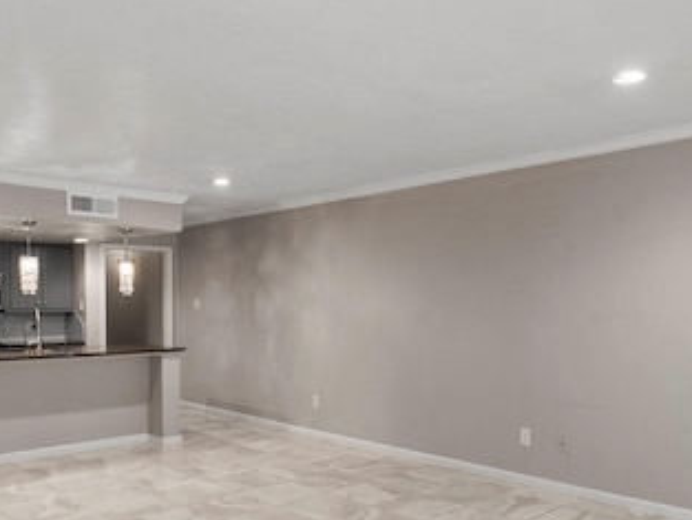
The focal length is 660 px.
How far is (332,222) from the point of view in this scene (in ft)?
22.2

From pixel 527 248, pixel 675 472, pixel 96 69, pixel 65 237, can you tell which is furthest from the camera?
pixel 65 237

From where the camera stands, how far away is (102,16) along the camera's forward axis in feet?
8.80

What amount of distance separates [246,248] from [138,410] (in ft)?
7.36

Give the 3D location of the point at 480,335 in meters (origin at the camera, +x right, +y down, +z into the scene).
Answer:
(1.11, 0.63, 5.38)

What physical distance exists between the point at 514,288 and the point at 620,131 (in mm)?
1394

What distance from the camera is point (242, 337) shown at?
25.6 feet

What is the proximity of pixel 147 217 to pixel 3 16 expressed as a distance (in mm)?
3928

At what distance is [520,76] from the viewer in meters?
3.40

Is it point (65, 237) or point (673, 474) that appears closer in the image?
point (673, 474)

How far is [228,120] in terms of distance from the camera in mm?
4141

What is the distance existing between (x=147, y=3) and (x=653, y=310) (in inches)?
142

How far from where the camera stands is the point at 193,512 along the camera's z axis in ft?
14.2

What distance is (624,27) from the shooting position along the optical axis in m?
2.82

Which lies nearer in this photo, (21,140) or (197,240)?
(21,140)

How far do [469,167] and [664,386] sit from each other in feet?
7.40

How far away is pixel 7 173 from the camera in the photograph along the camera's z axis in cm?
560

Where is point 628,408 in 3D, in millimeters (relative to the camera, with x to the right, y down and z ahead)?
(1956, 1033, 4468)

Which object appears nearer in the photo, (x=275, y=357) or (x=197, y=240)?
(x=275, y=357)

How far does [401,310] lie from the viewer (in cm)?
603

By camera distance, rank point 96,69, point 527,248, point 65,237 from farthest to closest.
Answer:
point 65,237
point 527,248
point 96,69

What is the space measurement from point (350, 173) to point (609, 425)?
2920 millimetres

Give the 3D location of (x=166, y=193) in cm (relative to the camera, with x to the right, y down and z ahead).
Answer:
(-176, -63, 658)
